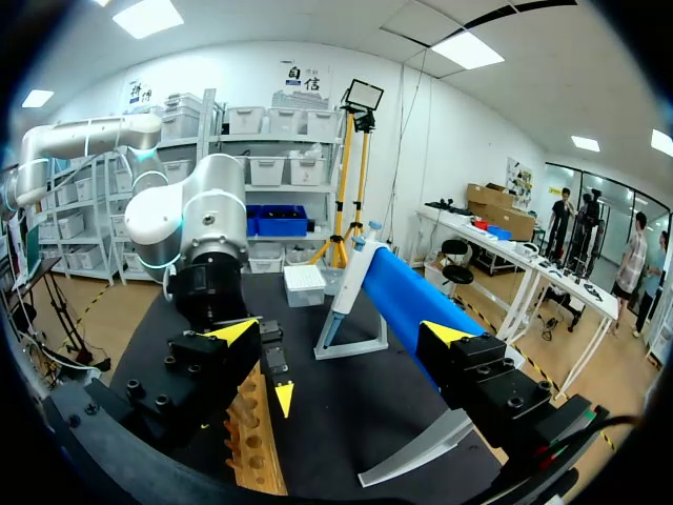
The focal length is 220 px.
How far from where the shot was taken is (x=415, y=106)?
2.271 meters

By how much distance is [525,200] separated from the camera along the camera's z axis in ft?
11.054

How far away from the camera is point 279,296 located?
62.9 centimetres

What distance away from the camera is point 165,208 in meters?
0.242

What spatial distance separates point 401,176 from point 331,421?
2642 mm

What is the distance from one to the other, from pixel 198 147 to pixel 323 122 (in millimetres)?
1053

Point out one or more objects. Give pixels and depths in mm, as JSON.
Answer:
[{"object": "pipette", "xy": [352, 277], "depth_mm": 312}]

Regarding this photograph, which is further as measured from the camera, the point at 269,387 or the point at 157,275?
the point at 269,387

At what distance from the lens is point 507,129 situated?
9.073ft

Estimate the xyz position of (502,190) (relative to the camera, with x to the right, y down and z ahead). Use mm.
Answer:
(2792, -951, 3021)

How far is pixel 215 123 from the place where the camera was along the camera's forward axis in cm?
150.6

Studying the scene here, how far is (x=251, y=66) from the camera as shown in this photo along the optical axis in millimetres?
1629

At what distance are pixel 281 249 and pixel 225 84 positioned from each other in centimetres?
189.4

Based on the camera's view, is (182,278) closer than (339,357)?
Yes

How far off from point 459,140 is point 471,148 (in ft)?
0.998

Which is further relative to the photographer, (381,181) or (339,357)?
(381,181)

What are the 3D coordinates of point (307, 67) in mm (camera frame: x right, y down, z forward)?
(-358, -1910, 1799)

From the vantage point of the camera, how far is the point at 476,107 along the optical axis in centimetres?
247.1
